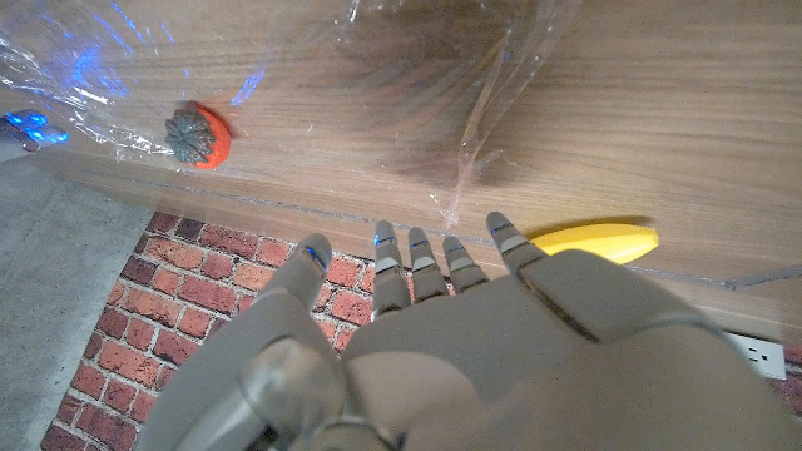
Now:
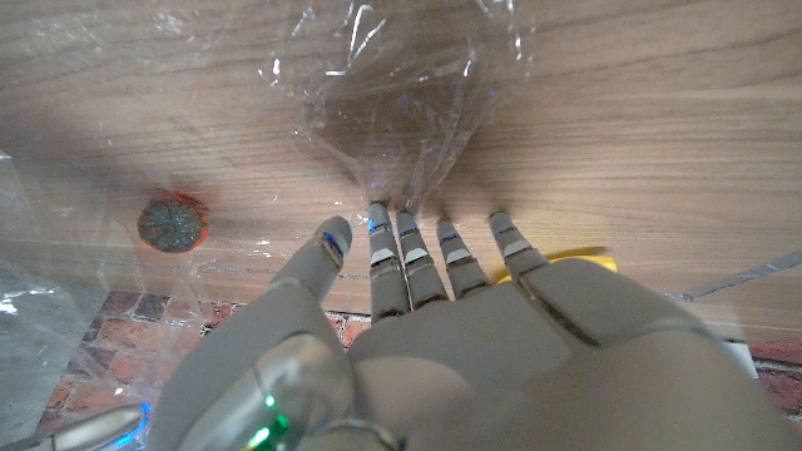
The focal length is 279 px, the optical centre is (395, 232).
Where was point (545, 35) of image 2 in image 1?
out of view
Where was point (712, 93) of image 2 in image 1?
out of view
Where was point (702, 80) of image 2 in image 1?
out of view
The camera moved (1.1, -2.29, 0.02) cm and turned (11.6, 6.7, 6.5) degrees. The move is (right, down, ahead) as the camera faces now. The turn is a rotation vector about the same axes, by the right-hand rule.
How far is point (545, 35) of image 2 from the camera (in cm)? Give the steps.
Same point in image 1: out of view, so can't triangulate
Depth ≈ 7.8 cm
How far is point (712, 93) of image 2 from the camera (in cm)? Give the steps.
Same point in image 1: out of view, so can't triangulate
Depth ≈ 8.7 cm
